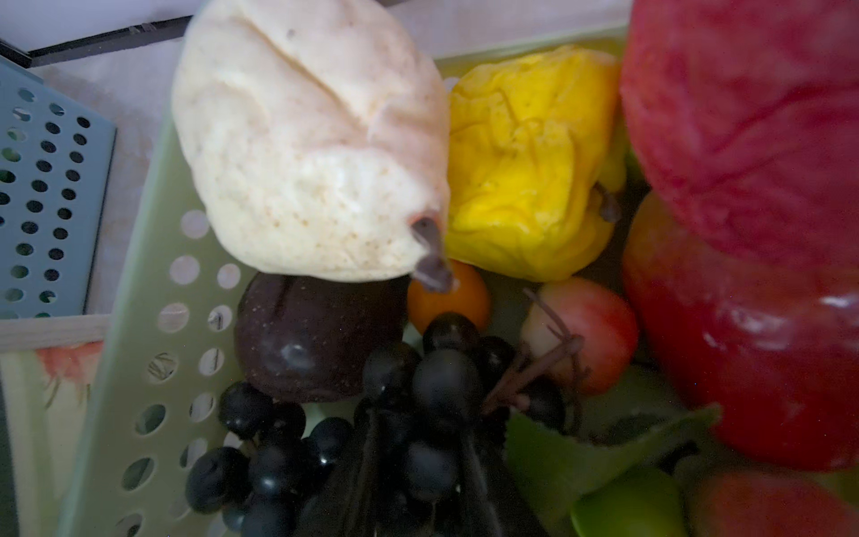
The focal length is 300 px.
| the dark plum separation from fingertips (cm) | 4.1 |
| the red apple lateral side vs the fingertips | right |
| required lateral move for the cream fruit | left |
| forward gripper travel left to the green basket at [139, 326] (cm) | 1.3 |
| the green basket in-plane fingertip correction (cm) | left by 8.4, up by 2.8 |
